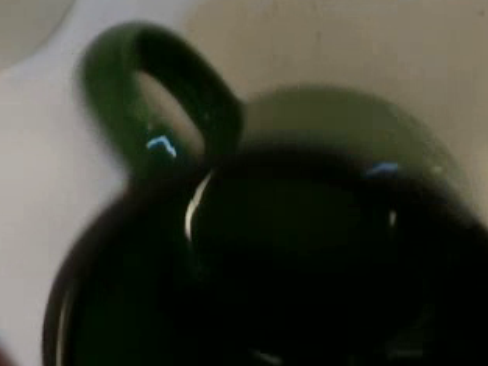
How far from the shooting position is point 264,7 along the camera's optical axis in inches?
9.42

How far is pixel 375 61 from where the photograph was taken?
0.236m

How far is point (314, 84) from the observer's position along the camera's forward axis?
0.241 meters

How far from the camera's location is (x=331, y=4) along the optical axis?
0.235 metres

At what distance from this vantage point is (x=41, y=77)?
256mm

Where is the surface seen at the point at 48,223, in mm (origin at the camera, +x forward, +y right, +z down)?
(264, -53, 11)

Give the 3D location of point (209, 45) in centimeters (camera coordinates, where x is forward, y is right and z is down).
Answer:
(24.4, -0.9, -3.6)

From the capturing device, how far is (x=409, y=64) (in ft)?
0.769

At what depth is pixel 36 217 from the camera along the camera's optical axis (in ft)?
0.867

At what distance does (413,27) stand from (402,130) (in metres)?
0.026

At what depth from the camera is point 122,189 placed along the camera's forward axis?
0.258 metres

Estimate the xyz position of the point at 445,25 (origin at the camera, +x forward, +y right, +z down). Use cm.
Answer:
(23.1, 5.0, -3.9)

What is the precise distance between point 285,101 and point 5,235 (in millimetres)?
89

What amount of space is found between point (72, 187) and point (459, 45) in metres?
0.110

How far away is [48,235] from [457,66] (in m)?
0.119

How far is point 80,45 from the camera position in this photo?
0.826 ft

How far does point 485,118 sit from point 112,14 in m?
0.100
